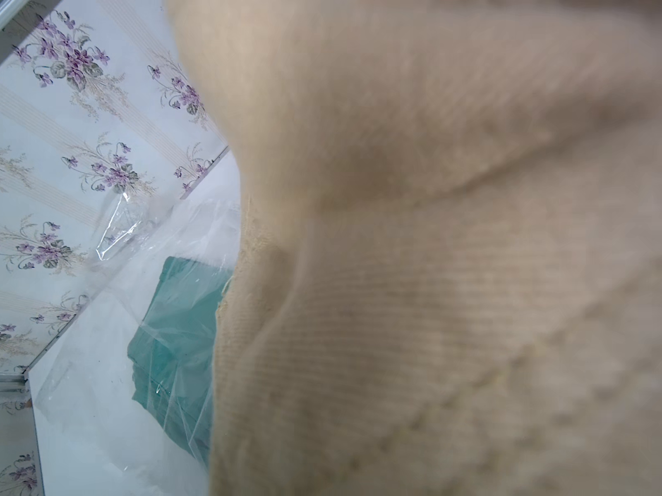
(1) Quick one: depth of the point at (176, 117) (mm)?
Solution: 576 mm
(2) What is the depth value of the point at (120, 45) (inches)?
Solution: 18.1 in
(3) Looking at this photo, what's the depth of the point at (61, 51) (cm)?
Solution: 41.6 cm
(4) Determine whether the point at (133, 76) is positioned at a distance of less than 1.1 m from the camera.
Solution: yep
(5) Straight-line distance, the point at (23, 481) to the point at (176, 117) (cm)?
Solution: 75.8 cm
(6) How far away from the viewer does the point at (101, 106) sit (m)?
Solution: 0.482 m
